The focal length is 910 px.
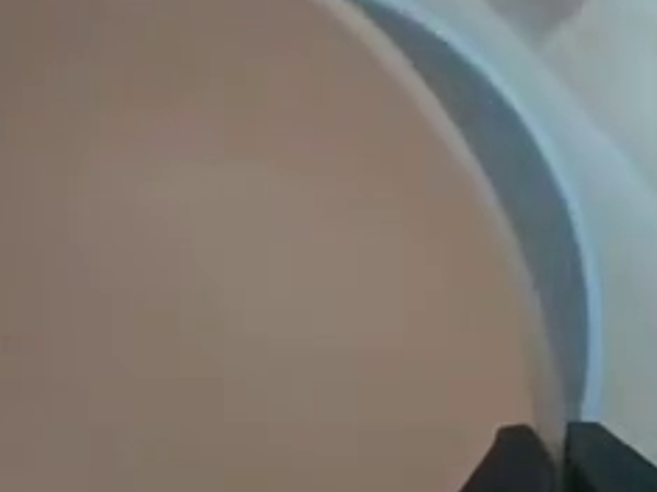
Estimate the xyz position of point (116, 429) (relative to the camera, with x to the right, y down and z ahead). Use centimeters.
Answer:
(-3.3, 2.9, 14.7)

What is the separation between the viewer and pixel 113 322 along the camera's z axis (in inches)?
5.71

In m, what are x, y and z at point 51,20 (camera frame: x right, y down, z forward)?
(-0.037, -0.030, 0.132)

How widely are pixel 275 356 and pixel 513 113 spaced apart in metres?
0.17

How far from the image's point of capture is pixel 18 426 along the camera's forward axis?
0.15 metres

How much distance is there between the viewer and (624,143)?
271 mm

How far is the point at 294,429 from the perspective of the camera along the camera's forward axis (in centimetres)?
13.8

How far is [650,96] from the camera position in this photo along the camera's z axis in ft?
0.89

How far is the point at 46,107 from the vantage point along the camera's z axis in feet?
0.46

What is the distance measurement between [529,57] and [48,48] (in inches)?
7.12

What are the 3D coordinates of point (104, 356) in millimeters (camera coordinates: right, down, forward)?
(-34, 17, 146)

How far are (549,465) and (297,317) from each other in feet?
0.17

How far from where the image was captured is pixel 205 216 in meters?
0.14

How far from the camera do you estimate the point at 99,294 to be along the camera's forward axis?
145 millimetres

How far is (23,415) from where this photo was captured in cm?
15.1
